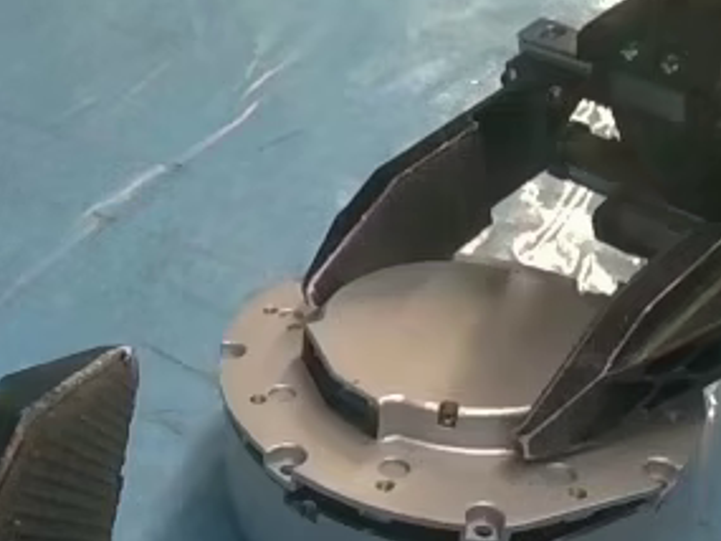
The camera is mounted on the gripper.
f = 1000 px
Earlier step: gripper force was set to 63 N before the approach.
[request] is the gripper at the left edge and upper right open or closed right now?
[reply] The black gripper at the upper right is open, with its two fingers spread apart over the metal part, and only one finger shows at the left edge, so I can't tell whether that one is open.
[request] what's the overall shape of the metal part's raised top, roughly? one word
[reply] Round
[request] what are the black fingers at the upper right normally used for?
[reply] They're normally used for gripping and holding parts.
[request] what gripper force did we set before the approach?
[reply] It was set to 63 N.
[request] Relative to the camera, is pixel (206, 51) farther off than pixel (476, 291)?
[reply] Yep
